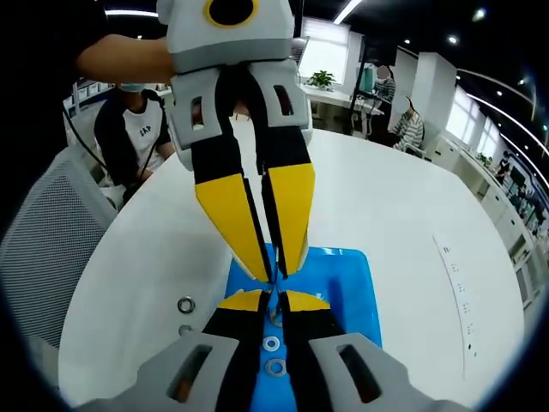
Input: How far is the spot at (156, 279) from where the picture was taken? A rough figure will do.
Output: The spot at (156, 279) appears at a camera distance of 16 cm.
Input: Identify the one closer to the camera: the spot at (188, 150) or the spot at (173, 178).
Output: Between the spot at (173, 178) and the spot at (188, 150), the nearer to the camera turns out to be the spot at (188, 150).
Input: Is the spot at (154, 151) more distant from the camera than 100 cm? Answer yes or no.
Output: no
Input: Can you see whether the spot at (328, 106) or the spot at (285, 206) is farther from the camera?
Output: Given the spot at (328, 106) and the spot at (285, 206), the farther one from the lens is the spot at (328, 106).
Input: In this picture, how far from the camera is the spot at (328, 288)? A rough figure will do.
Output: The image puts the spot at (328, 288) at a depth of 18 cm.
